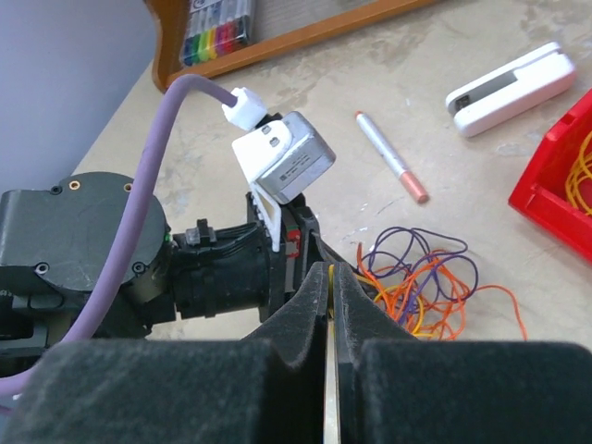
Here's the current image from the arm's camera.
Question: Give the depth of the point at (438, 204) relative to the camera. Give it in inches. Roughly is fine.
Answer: 14

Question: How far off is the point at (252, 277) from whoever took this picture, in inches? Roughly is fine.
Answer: 10

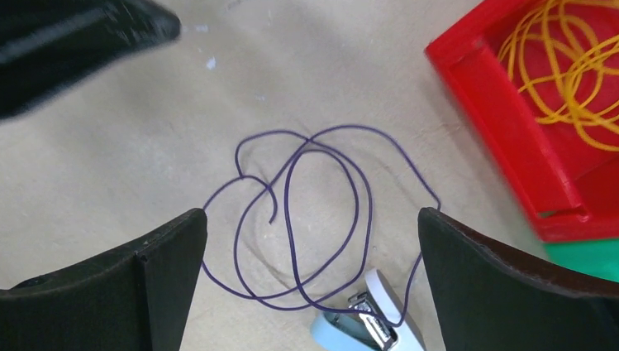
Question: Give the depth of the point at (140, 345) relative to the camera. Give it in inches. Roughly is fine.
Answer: 4

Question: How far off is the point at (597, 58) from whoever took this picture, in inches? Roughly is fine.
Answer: 7

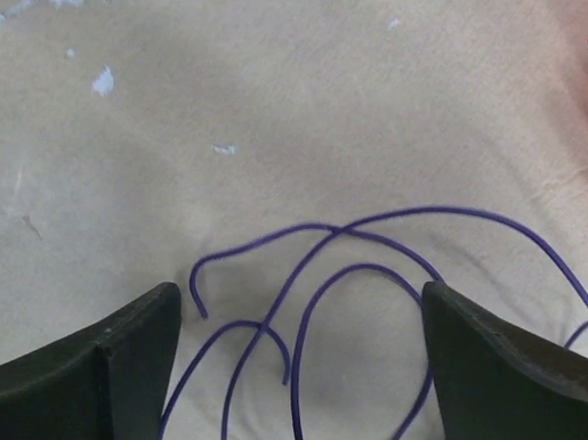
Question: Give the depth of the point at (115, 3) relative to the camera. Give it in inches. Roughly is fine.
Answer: 5

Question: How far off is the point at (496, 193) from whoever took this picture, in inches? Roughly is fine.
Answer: 6

